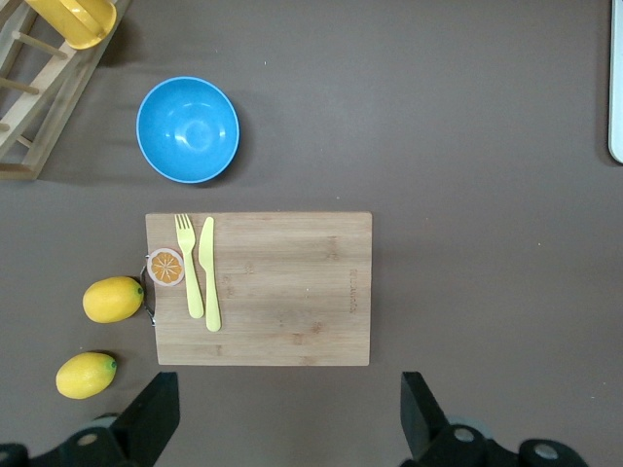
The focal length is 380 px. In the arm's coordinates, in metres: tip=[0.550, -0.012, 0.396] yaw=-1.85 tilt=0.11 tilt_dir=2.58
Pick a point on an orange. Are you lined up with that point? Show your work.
Orange: at (165, 263)
Where the gripper would land: (315, 227)
Error right in the image ≈ -0.222 m
Error up in the image ≈ -0.047 m
Image right, in the arm's axes = (cos(yaw), sin(yaw)) = (cos(-1.85), sin(-1.85)) = (-0.276, -0.961)
Image up, in the arm's axes = (-sin(yaw), cos(yaw)) = (0.961, -0.276)
Move = error right × image right + error up × image up = -0.222 × (-0.276, -0.961) + (-0.047) × (0.961, -0.276) = (0.016, 0.226) m
Goal = tip + move = (0.550, -0.012) + (0.016, 0.226) = (0.566, 0.214) m
Distance to move = √(0.016² + 0.226²) = 0.227 m
Lined up (within 0.02 m)? 0.227 ≥ 0.02, so no
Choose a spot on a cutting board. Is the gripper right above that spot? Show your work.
Cutting board: at (295, 269)
Where the gripper would land: (315, 227)
Error right in the image ≈ -0.031 m
Error up in the image ≈ -0.062 m
Image right, in the arm's axes = (cos(yaw), sin(yaw)) = (cos(-1.85), sin(-1.85)) = (-0.276, -0.961)
Image up, in the arm's axes = (-sin(yaw), cos(yaw)) = (0.961, -0.276)
Move = error right × image right + error up × image up = -0.031 × (-0.276, -0.961) + (-0.062) × (0.961, -0.276) = (-0.051, 0.047) m
Goal = tip + move = (0.550, -0.012) + (-0.051, 0.047) = (0.499, 0.035) m
Distance to move = √((-0.051)² + 0.047²) = 0.069 m
Lined up (within 0.02 m)? 0.069 ≥ 0.02, so no
